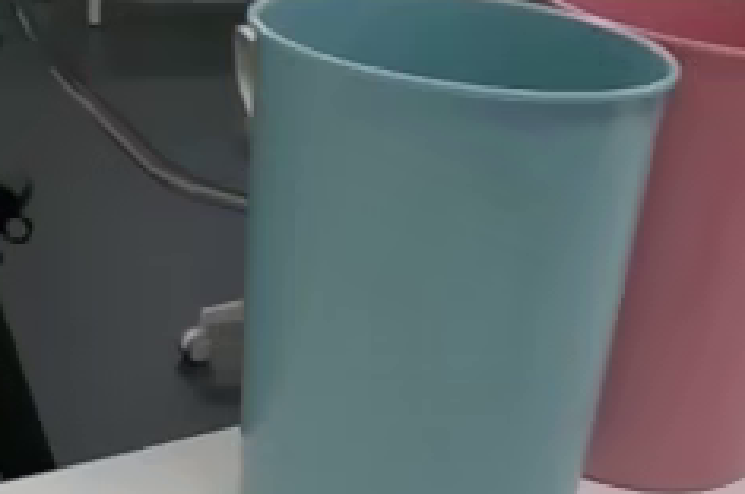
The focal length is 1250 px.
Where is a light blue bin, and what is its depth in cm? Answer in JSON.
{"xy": [442, 239], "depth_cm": 40.2}
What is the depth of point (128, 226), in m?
2.842
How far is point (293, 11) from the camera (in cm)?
47.1
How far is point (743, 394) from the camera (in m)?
0.580
